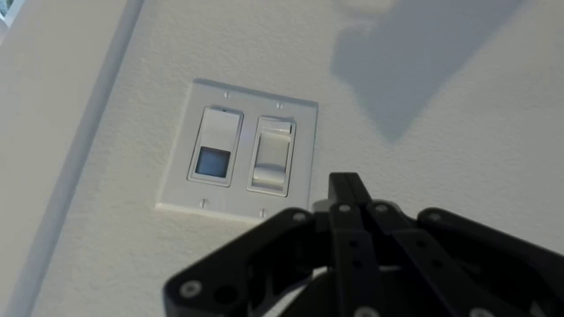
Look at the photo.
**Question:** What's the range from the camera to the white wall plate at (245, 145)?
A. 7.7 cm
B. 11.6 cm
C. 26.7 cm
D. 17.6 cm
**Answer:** C. 26.7 cm

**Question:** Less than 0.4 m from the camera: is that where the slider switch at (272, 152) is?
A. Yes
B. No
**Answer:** A. Yes

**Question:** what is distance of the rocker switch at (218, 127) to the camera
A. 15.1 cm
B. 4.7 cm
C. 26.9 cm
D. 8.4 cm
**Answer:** C. 26.9 cm

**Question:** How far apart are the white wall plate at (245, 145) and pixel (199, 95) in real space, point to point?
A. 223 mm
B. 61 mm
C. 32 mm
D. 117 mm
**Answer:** B. 61 mm

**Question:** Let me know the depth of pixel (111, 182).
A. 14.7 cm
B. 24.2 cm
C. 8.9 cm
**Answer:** B. 24.2 cm

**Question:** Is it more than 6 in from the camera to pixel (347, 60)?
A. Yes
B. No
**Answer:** A. Yes

